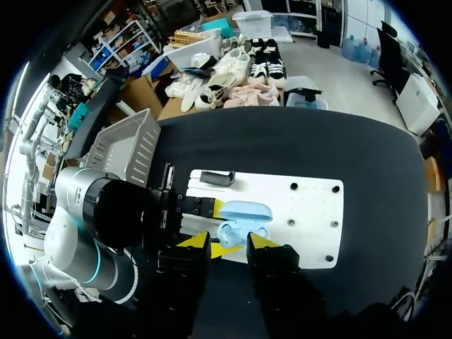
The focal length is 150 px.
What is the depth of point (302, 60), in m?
1.353
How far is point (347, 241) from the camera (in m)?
0.187
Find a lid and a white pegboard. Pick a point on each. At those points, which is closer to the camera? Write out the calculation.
Lid: at (241, 211), depth ≈ 12.3 cm
White pegboard: at (313, 205), depth ≈ 22.0 cm
Depths: 12.3 < 22.0
Closer to the camera: lid
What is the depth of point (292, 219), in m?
0.222
